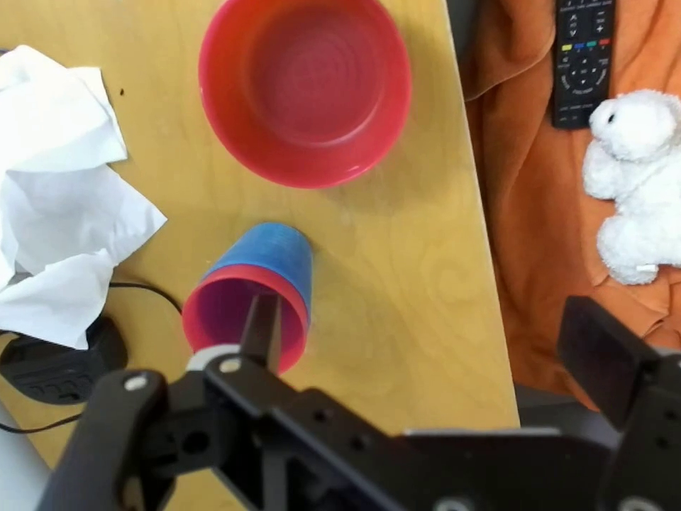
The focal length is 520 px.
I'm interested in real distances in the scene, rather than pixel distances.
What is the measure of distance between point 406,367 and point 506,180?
231 millimetres

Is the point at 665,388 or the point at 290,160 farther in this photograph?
the point at 290,160

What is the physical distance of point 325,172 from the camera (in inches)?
12.70

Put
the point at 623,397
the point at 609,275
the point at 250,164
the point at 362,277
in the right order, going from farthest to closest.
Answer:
the point at 609,275
the point at 362,277
the point at 250,164
the point at 623,397

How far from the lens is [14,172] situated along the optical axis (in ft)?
1.048

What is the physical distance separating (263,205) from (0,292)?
180 millimetres

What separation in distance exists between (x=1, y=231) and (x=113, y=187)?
0.084m

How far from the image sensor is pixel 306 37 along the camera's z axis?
31.9 centimetres

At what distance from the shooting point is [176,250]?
40.3cm

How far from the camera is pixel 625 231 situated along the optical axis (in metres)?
0.498

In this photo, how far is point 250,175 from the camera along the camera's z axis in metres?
0.370

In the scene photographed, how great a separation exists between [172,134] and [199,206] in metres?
0.056

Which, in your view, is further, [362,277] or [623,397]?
[362,277]

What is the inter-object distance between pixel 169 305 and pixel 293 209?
0.141m

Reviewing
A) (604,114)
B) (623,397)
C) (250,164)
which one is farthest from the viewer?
(604,114)

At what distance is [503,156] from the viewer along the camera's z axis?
0.533m

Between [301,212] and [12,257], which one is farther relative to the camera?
[301,212]

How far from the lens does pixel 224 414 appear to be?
11.1 cm

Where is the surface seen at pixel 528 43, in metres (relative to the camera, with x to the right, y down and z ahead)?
(0.166, -0.189, 0.472)

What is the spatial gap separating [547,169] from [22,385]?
20.76 inches

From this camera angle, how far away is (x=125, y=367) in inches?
17.76

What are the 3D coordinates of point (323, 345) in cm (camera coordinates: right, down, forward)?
(-1.4, 7.5, 43.4)

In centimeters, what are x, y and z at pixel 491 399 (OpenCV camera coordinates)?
(12.7, 12.1, 44.3)
